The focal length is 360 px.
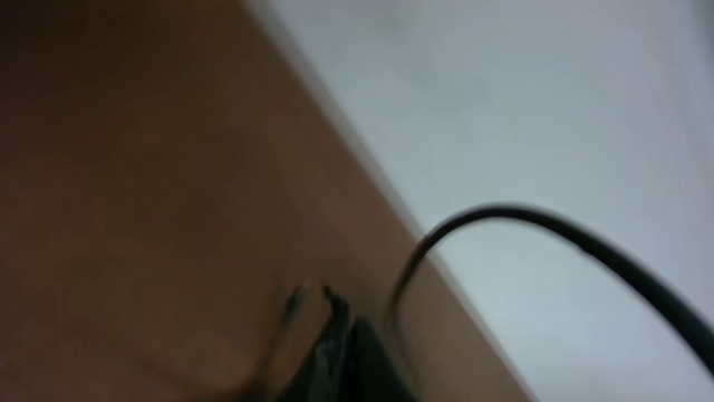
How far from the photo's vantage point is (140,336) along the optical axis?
0.823ft

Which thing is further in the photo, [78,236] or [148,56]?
[148,56]

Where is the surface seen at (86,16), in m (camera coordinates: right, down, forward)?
(-0.224, -0.153, 0.296)

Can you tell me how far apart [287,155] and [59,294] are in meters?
0.25

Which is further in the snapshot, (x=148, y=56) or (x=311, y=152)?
(x=311, y=152)

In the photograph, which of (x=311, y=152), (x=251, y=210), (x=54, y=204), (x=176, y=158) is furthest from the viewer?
(x=311, y=152)

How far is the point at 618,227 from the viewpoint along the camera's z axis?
462 millimetres

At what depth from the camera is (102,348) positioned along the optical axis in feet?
0.76

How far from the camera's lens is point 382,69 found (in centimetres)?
45.0

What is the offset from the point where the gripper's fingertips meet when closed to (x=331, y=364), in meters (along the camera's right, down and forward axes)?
(-0.004, -0.004, -0.029)

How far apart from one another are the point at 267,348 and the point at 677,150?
475mm

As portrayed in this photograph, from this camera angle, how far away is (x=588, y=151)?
0.42 metres

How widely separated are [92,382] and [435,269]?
0.48 meters

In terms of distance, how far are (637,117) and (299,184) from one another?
1.244 feet

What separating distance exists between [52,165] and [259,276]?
0.583 feet

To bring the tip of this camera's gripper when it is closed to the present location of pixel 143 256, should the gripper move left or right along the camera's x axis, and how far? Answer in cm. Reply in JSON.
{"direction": "left", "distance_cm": 16.0}

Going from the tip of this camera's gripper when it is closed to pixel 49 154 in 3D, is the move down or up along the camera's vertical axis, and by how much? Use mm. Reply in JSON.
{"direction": "up", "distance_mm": 66}

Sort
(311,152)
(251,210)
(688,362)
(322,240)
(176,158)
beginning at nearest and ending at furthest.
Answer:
(176,158) → (251,210) → (322,240) → (311,152) → (688,362)

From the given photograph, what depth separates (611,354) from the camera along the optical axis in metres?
0.59

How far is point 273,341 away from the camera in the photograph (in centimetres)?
33.0

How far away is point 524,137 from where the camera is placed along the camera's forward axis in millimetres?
439

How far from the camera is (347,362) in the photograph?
0.222 ft

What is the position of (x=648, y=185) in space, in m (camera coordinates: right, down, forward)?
(0.342, -0.019, 0.422)

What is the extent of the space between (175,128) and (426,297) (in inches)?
16.25

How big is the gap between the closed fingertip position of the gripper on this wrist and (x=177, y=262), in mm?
240

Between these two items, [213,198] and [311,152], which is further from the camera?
[311,152]

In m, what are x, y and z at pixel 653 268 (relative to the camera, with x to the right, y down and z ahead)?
(0.394, 0.089, 0.478)
